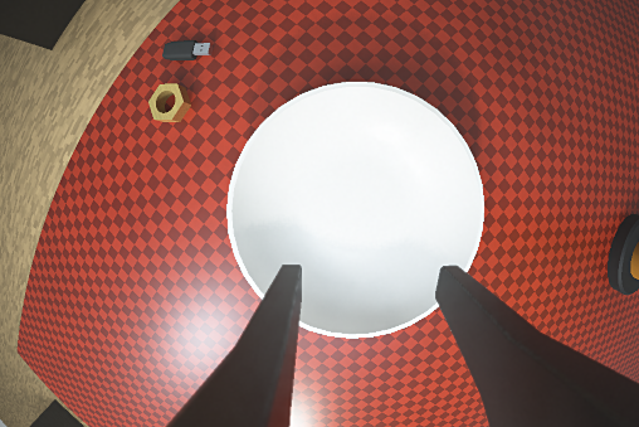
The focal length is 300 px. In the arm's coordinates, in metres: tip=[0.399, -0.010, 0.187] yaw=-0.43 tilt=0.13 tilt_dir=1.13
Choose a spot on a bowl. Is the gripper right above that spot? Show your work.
Bowl: at (356, 205)
Where the gripper would land: (348, 225)
Offset right in the image ≈ 0.005 m
Offset up in the image ≈ 0.013 m
Image right, in the arm's axes = (cos(yaw), sin(yaw)) = (cos(-0.43), sin(-0.43)) = (0.909, -0.417)
Image up, in the arm's axes = (-sin(yaw), cos(yaw)) = (0.417, 0.909)
Move = offset right × image right + offset up × image up = 0.005 × (0.909, -0.417) + 0.013 × (0.417, 0.909) = (0.010, 0.010) m
Goal = tip + move = (0.399, -0.010) + (0.010, 0.010) = (0.409, 0.000) m
Length of the move = √(0.010² + 0.010²) = 0.014 m
Lined up (within 0.02 m)? 0.014 < 0.02, so yes
